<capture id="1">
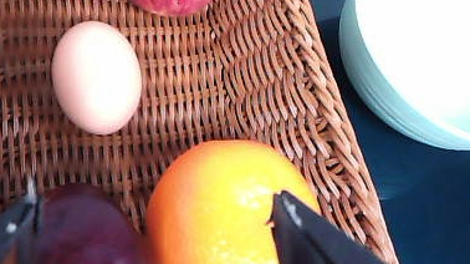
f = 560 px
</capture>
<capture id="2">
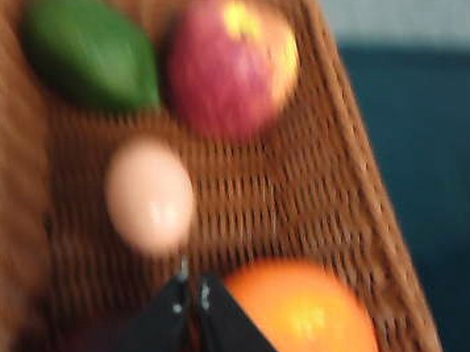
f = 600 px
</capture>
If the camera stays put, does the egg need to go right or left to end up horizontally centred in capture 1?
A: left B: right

B

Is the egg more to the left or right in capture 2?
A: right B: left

B

